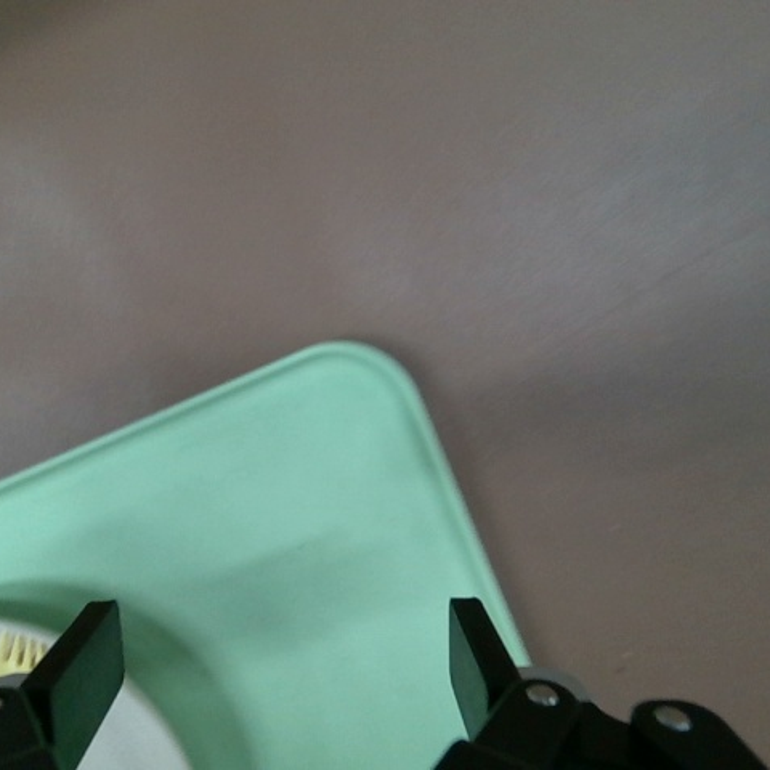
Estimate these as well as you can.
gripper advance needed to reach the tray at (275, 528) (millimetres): 104
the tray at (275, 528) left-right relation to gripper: left
